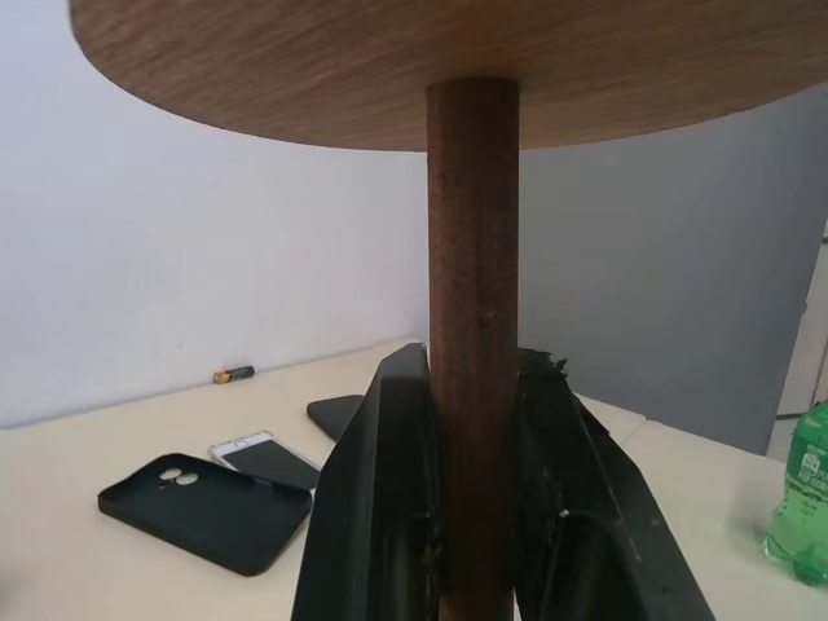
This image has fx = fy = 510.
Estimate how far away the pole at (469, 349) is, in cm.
7.1
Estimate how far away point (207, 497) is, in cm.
38.8
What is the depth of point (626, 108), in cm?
8.9
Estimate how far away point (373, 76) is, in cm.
7.1
